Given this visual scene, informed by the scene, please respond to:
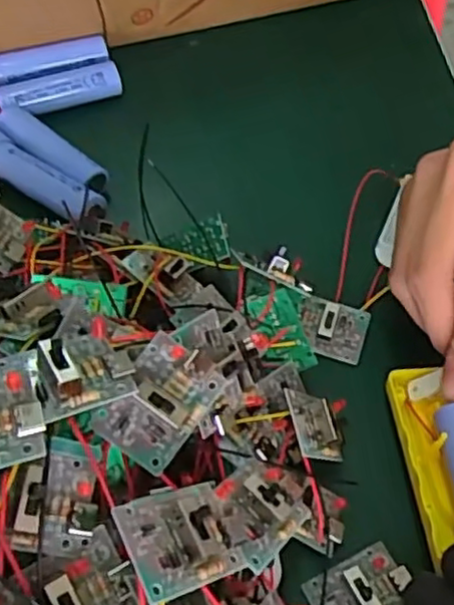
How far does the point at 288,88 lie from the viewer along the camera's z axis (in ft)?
1.409

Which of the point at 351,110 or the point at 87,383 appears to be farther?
the point at 351,110

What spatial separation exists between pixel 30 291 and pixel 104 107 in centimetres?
18.8

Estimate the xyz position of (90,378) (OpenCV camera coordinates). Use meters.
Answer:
(-0.038, 0.021, 0.192)

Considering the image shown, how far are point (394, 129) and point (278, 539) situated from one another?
312 millimetres

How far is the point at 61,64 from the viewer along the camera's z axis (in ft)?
1.236

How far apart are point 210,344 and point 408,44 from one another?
32.4cm

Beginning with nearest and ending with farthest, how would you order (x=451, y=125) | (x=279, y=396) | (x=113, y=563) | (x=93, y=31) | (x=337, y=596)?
(x=113, y=563) → (x=337, y=596) → (x=279, y=396) → (x=93, y=31) → (x=451, y=125)

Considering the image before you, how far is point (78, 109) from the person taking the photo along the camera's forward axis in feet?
1.238

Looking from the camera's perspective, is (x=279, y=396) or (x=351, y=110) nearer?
(x=279, y=396)

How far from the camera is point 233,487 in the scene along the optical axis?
20.8 centimetres

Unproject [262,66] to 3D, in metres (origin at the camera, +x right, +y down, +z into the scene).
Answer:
(0.022, -0.147, 0.430)

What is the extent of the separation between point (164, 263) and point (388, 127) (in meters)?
0.219

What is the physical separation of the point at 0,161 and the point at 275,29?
204 mm

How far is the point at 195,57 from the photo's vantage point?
416 mm

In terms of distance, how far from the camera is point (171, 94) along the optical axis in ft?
1.319

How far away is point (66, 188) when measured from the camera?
12.55 inches

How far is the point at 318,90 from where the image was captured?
43.5 centimetres

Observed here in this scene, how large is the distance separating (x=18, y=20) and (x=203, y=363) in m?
0.245

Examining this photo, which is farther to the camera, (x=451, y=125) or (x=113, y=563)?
(x=451, y=125)

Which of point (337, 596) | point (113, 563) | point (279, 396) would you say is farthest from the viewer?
point (279, 396)

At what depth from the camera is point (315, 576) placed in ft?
0.819

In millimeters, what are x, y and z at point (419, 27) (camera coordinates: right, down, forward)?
(130, -185, 459)
